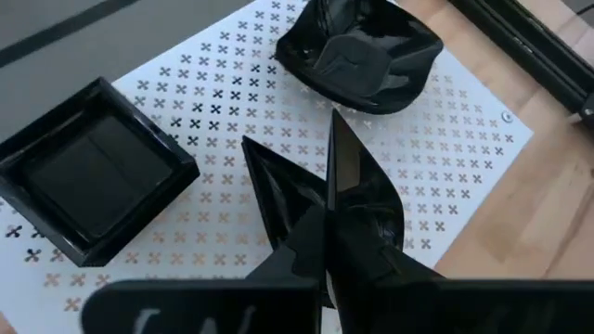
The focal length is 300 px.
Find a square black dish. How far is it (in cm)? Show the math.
Position in the image: (96, 170)
Edges: (38, 119), (145, 225)
Apparent span = √((145 − 38)² + (225 − 119)²) = 151 px
True span ≈ 6.7 cm
Depth = focal length × true span / apparent span = 300 × 6.7 / 151 = 13.3 cm
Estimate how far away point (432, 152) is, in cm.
20.5
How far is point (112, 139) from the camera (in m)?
0.145
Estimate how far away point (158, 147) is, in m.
0.144
